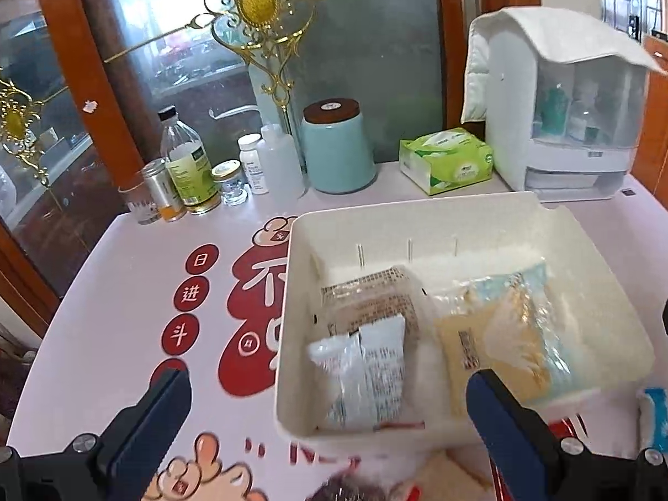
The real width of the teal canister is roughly 9.6 cm.
